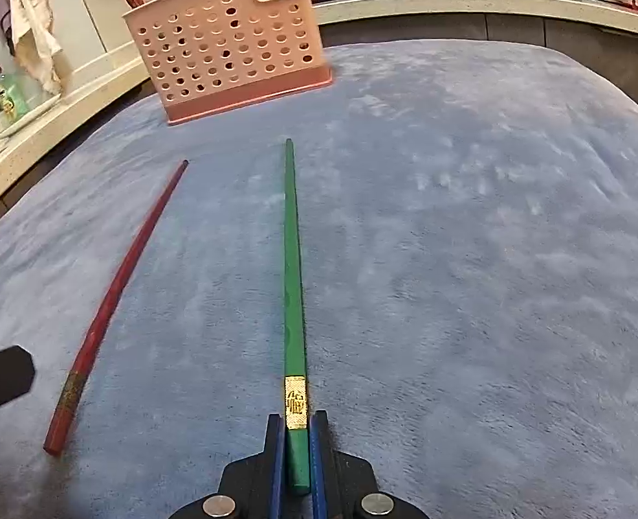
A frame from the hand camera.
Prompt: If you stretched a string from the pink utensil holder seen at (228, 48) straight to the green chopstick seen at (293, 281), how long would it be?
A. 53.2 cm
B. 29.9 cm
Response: B

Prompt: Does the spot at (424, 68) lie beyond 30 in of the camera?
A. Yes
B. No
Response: B

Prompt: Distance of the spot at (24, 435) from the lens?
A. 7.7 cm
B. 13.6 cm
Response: B

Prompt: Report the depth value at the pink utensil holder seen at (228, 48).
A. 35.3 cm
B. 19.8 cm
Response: A

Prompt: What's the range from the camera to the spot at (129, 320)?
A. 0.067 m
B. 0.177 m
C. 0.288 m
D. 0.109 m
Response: B

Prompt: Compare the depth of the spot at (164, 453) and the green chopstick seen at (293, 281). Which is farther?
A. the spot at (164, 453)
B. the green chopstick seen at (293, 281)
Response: B

